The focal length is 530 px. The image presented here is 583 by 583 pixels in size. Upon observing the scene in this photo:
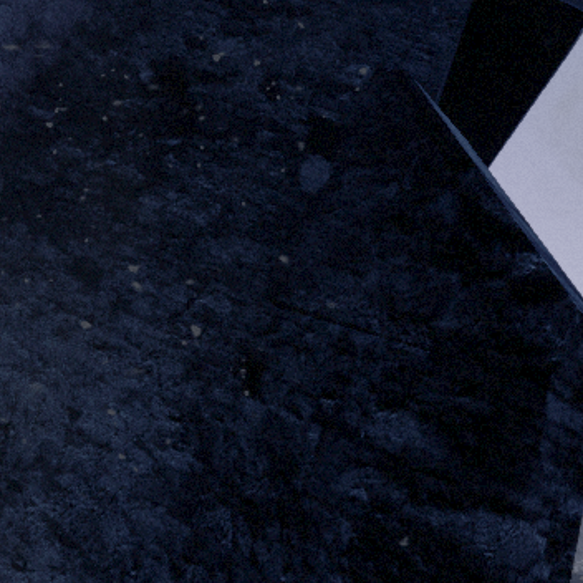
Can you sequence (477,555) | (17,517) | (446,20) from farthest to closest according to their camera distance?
(446,20)
(17,517)
(477,555)

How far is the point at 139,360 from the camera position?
112 inches

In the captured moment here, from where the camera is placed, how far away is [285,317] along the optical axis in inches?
108

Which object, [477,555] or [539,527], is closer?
[477,555]

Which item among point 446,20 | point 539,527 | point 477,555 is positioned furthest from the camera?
point 446,20

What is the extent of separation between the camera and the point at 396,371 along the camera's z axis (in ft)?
7.10

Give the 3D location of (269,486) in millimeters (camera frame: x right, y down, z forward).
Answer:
(-101, 829, 2401)

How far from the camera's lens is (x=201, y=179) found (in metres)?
3.02

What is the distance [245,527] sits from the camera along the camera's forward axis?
240 cm

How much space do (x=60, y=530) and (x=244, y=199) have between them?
1.91 metres

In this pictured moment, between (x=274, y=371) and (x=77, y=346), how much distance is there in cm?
110

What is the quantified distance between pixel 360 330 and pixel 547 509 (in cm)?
92

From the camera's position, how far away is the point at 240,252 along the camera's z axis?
9.54 ft

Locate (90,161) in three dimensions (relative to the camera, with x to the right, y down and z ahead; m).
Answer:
(-1.22, -0.79, 3.12)

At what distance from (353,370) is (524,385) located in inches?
28.1

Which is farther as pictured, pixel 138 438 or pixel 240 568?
pixel 138 438

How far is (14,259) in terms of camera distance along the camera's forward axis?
3.03 metres

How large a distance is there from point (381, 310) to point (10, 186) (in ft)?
7.77

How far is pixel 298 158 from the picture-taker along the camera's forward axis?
2993 mm

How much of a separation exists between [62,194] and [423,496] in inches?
99.0

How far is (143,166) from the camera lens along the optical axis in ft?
10.1

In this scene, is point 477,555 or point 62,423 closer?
point 477,555

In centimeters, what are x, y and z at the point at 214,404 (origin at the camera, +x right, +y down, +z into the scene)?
(-39, 56, 275)
